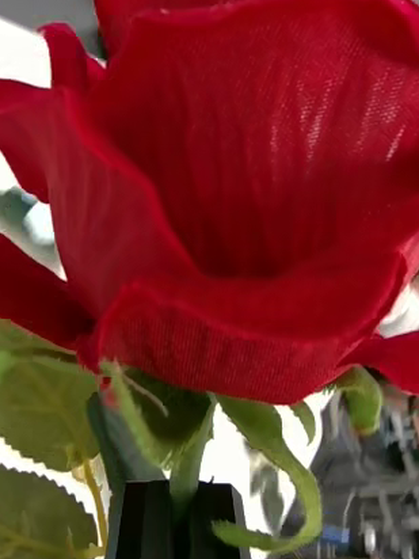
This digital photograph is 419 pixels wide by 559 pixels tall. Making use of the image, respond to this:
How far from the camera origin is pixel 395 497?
13.957 ft

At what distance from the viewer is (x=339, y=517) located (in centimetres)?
359.6

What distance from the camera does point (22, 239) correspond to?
49.0 cm

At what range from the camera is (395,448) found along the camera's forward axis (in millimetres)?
4588

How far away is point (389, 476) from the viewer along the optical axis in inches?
169.31

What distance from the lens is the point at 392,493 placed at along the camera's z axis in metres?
4.085

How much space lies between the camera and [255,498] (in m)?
0.808

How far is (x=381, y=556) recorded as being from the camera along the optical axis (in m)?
1.168

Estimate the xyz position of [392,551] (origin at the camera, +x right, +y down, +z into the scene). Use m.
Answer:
(0.383, 0.570, 1.187)

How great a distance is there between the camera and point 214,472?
2.335 ft
